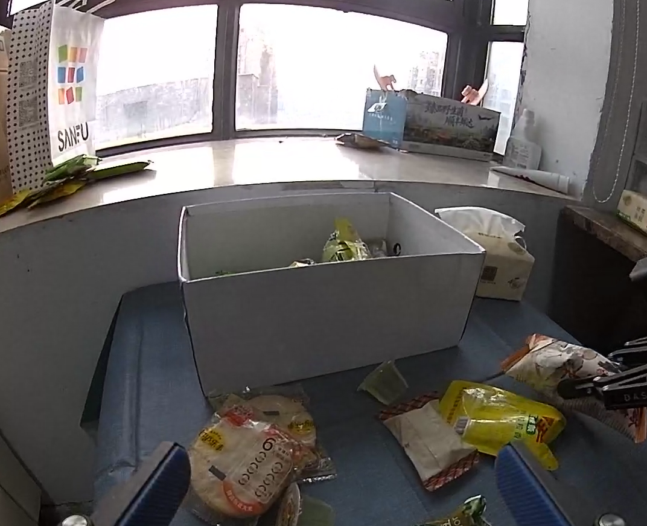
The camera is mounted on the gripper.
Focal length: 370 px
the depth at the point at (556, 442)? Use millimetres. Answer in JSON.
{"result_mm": 272}
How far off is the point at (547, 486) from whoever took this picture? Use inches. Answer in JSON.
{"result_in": 2.7}
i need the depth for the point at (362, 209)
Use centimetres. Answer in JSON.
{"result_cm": 52.1}
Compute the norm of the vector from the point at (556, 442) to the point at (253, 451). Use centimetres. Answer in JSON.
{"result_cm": 27.9}
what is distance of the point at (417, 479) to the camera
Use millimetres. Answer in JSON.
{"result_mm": 246}
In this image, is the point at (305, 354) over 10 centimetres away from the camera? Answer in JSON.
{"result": true}
